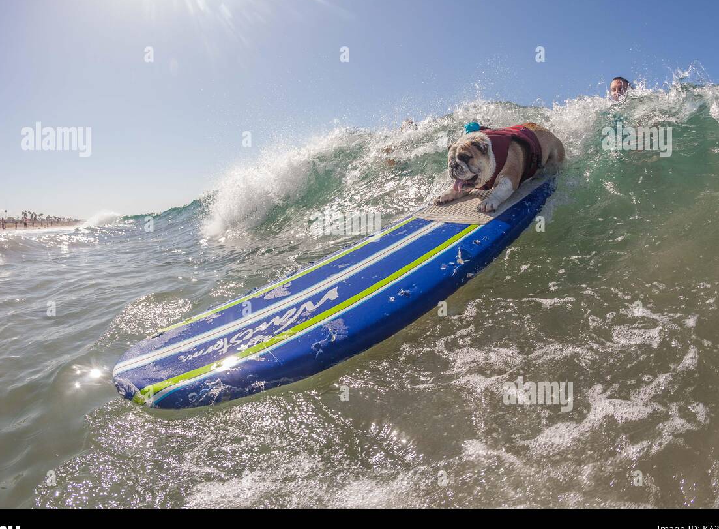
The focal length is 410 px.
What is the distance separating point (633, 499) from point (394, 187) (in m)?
6.80

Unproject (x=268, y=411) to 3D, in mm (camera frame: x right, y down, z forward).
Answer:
(-605, 965, 2692)

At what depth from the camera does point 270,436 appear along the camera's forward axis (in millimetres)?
2467

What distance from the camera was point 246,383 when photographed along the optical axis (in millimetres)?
2877

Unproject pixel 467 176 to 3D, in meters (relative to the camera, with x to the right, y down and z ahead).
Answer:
(1.30, -1.07, 4.97)

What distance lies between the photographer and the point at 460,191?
5.34 m

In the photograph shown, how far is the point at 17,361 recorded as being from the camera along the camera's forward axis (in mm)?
3560

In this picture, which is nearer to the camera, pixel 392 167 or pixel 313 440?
pixel 313 440

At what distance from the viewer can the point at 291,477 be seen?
214 centimetres

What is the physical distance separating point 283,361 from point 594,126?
7.07 m

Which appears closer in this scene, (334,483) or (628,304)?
(334,483)

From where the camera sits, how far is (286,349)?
3.08 meters

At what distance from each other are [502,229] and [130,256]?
827cm

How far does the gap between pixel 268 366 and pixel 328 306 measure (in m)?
0.82

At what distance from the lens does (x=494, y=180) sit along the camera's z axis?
5034mm

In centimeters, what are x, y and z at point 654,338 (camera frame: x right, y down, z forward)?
(197, 50, 282)

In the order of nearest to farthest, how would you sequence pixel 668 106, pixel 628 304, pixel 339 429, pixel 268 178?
1. pixel 339 429
2. pixel 628 304
3. pixel 668 106
4. pixel 268 178

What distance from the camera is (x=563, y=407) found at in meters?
2.42

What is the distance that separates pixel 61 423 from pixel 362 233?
444 cm

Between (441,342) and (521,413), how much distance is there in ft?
3.02

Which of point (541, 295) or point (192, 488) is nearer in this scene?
point (192, 488)

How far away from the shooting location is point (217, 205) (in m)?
11.2

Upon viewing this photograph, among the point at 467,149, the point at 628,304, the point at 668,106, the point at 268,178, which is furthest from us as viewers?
the point at 268,178
